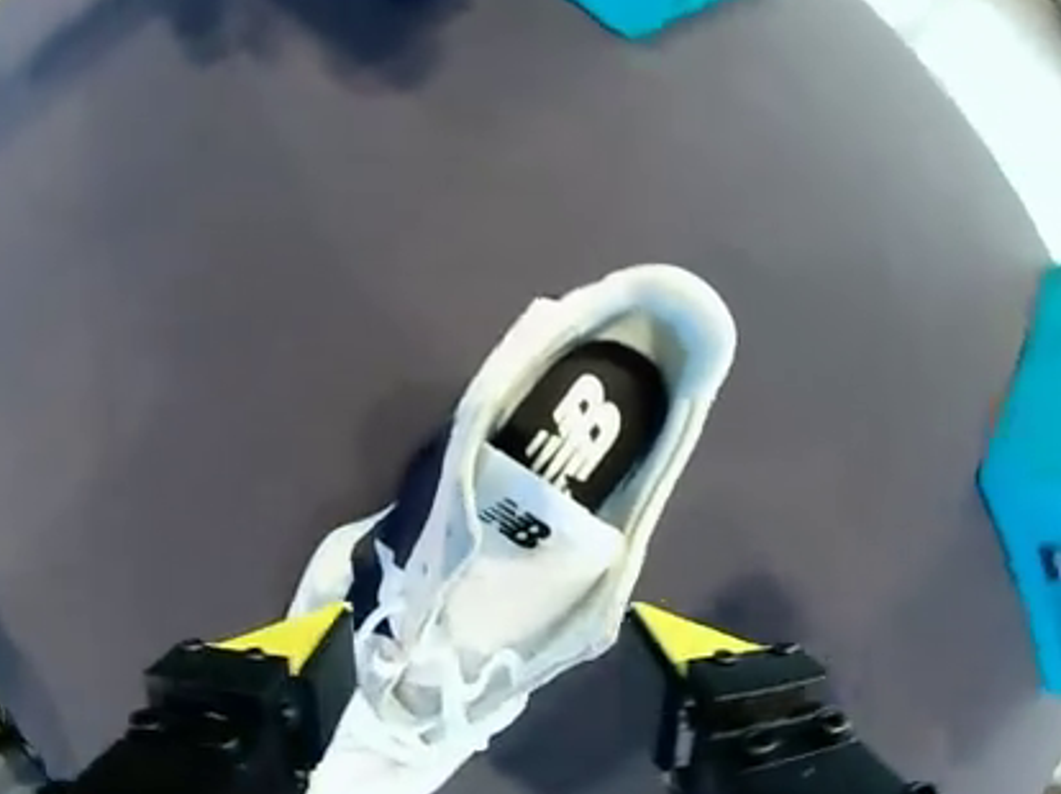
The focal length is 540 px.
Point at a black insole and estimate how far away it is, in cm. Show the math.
Position in the image: (590, 421)
Edges: (542, 379), (642, 459)
Apparent size = √((642 - 542)² + (459 - 379)²) = 128 px
Physical size ≈ 4.5 cm
Depth = focal length × physical size / apparent size = 540 × 4.5 / 128 = 19.0 cm
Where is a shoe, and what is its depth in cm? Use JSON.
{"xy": [488, 582], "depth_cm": 16.6}
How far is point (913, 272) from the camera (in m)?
0.30
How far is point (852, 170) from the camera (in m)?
0.30
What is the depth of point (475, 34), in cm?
27.9
